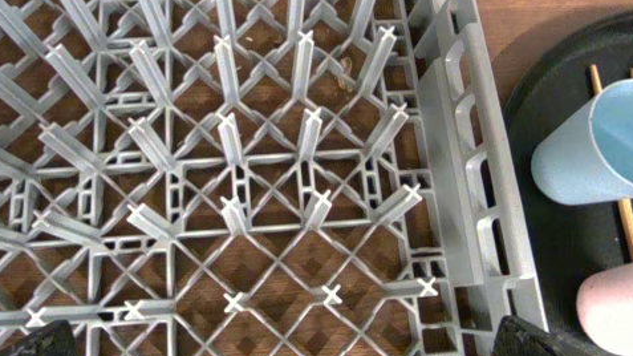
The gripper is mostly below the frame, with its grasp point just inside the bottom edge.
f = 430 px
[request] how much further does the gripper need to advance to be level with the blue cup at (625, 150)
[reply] roughly 8.5 inches
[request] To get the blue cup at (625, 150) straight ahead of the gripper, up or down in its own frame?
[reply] down
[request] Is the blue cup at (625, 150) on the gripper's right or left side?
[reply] right
